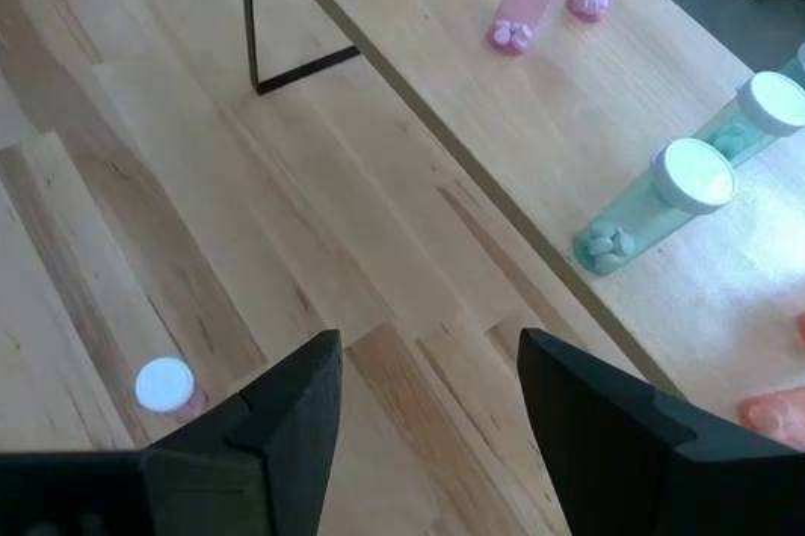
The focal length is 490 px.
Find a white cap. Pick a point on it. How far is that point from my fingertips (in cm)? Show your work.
Where the fingertips would meet: at (440, 348), depth ≈ 10.9 cm
White cap: at (692, 171), depth ≈ 15.6 cm
Forward = object depth − fingertip depth = 15.6 − 10.9 = 4.7 cm
Right of the fingertips ≈ 8.6 cm
Down from the fingertips ≈ -4.9 cm
Straight-line distance = √(forward² + right² + down²) = √(4.7² + 8.6² + (-4.9)²) = 11.0 cm
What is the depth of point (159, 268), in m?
0.323
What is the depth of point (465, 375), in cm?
33.5
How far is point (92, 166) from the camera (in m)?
0.342
